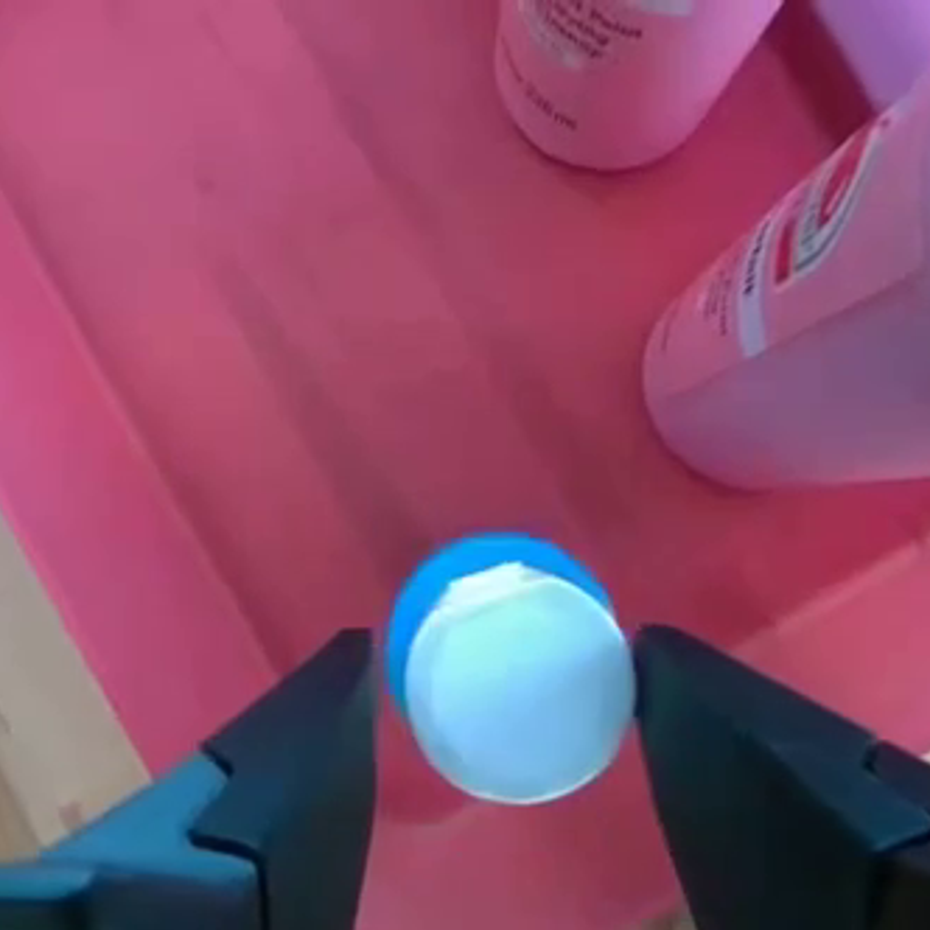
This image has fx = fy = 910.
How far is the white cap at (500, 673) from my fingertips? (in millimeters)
7

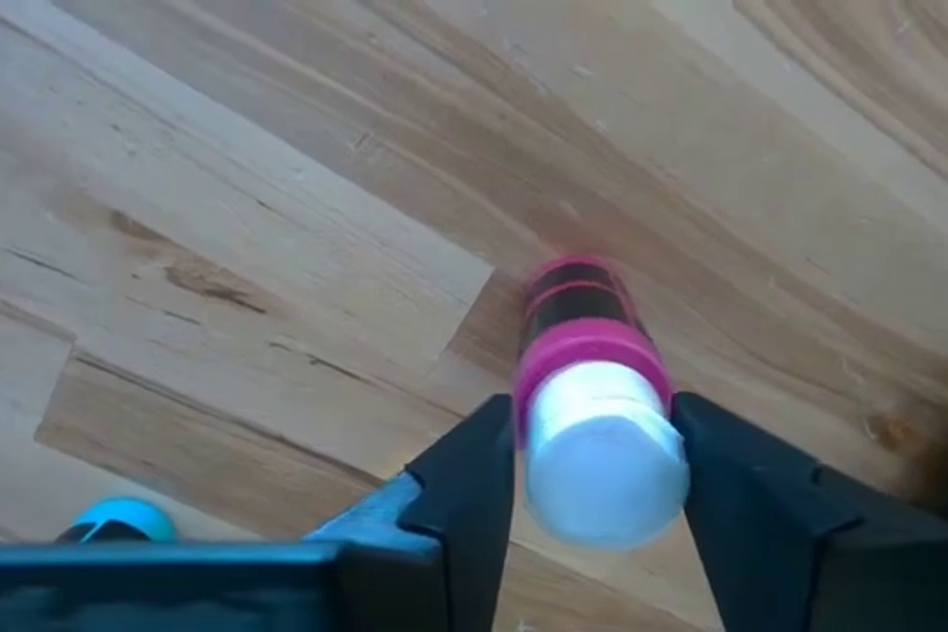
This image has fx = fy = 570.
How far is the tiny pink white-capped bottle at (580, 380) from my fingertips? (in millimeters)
13

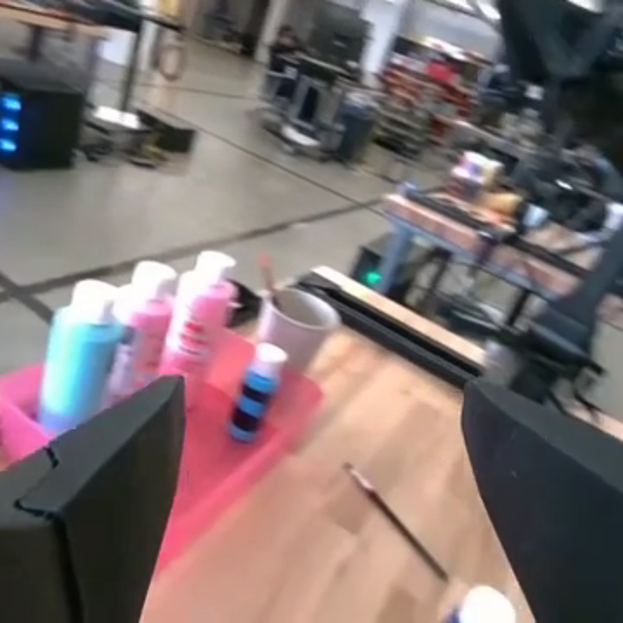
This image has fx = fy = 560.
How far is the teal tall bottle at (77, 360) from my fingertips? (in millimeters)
327

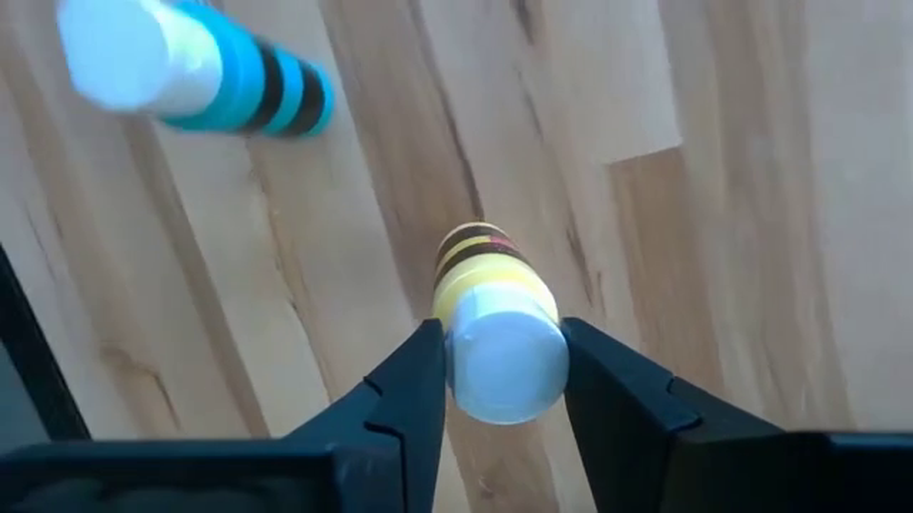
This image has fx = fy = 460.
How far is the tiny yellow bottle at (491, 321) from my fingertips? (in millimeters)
17

